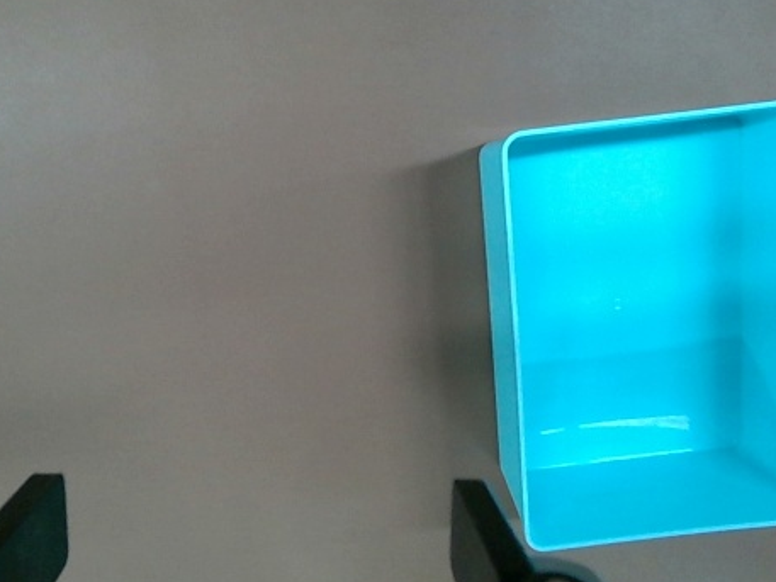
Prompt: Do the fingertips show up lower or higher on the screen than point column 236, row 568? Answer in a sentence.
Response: In the camera image, the fingertips appear higher than point column 236, row 568.

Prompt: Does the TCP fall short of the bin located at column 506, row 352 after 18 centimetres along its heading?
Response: Yep.

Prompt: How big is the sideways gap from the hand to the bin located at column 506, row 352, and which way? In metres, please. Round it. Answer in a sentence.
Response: The arm's lateral step to align the jaws with the bin located at column 506, row 352 is 0.17 metres to the right.

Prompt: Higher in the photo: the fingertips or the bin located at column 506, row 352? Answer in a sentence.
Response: The bin located at column 506, row 352 is higher in the photo.

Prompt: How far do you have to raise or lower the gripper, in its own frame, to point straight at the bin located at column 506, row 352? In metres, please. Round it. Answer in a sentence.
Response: The gripper's vertical error to the bin located at column 506, row 352, expressed in its own frame, is 0.06 metres down.

